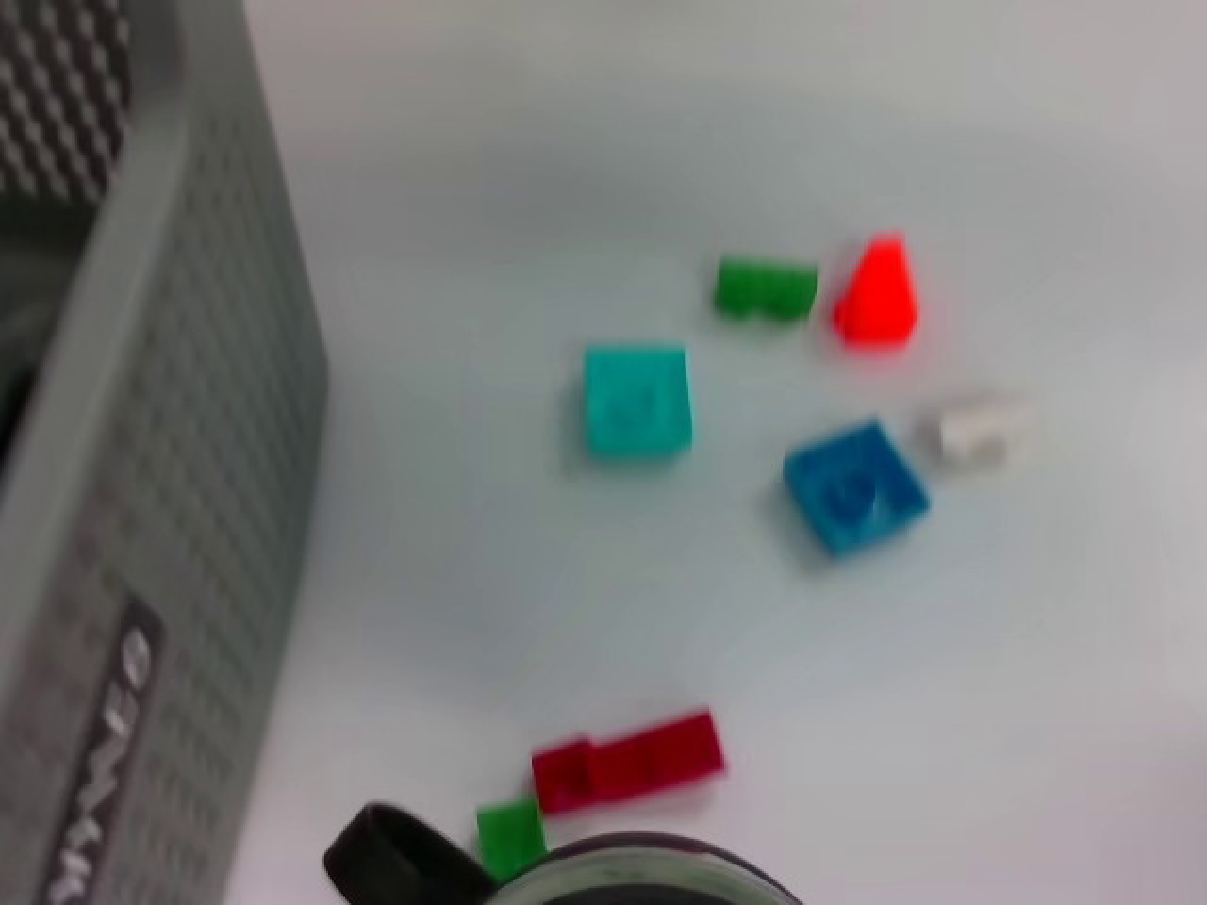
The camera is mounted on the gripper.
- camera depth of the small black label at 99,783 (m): 0.199
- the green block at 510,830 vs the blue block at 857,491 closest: green block
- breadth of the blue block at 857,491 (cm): 3.3
